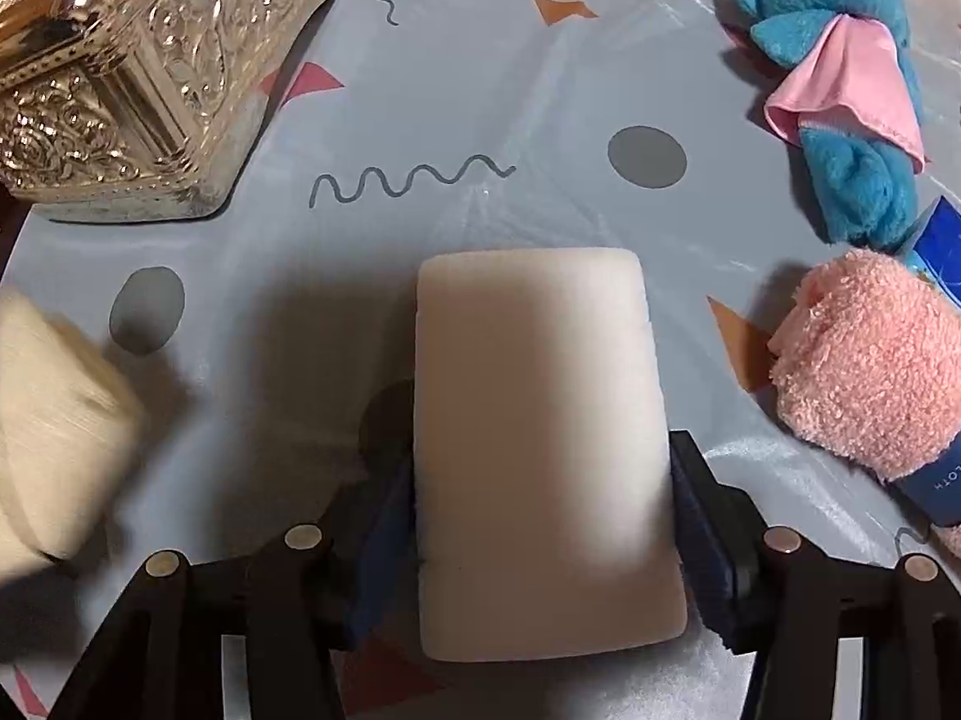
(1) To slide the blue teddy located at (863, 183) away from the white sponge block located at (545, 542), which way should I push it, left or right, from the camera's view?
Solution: Right
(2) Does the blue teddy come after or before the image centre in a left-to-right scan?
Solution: After
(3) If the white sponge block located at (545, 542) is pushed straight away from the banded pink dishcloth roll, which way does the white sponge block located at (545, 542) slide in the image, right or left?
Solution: Left
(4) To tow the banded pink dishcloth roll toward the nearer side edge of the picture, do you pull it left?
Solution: No
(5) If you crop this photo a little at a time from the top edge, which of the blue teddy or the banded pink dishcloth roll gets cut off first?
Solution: The blue teddy
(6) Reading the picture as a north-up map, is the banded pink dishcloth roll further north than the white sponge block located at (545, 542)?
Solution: Yes
